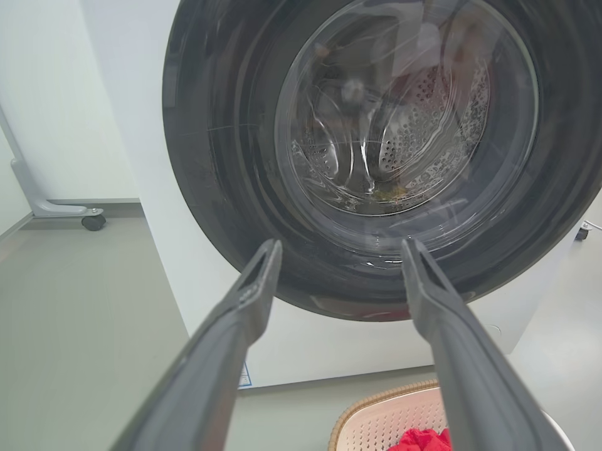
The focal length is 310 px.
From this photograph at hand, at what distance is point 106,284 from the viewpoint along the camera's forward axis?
836 millimetres

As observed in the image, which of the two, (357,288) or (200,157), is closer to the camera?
(200,157)

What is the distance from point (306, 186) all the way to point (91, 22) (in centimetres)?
23.5

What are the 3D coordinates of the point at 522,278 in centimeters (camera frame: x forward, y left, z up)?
(43.8, -34.3, -8.3)

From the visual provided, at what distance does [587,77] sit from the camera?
25.7cm

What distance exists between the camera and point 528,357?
1.918 feet

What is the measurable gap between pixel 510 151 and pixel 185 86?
35.3 cm

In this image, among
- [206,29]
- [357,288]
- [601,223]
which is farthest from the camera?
[601,223]

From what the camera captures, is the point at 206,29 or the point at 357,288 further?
the point at 357,288

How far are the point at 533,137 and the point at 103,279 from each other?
0.972 m

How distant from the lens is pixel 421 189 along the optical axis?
0.391 metres

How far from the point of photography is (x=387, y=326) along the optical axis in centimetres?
47.4

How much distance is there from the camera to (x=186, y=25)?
0.763 ft

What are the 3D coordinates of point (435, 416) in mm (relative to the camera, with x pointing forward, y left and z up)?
(446, -203, -291)

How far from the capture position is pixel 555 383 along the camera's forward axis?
1.763 feet

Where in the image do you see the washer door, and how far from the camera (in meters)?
[408,106], 0.332 meters

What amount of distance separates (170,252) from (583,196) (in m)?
0.491

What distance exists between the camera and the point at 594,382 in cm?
52.9
